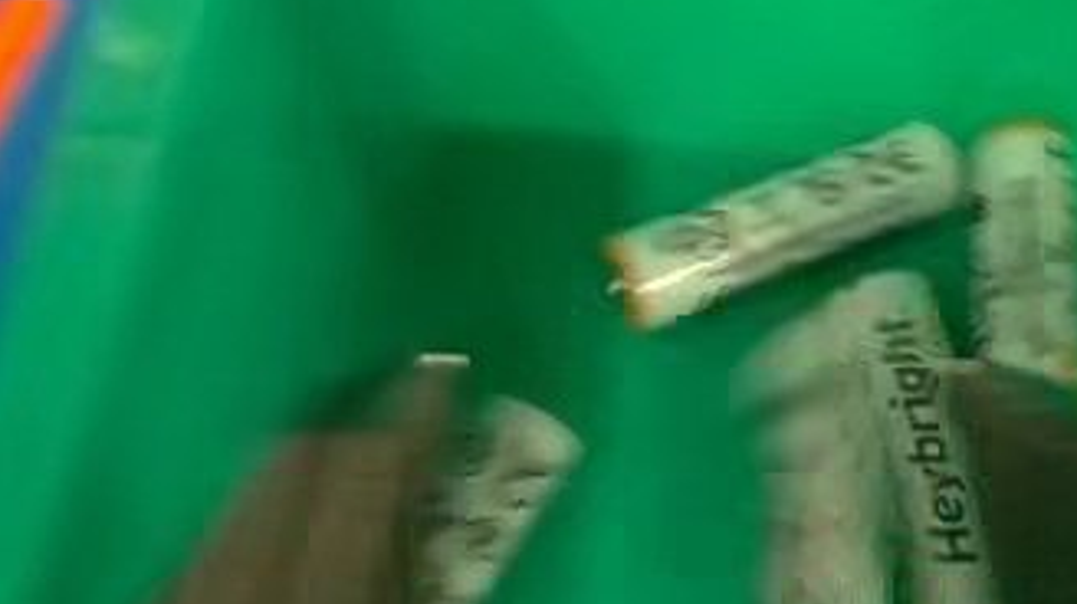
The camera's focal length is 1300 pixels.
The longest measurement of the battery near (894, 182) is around 2 inches.
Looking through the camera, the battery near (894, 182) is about 7 inches away.
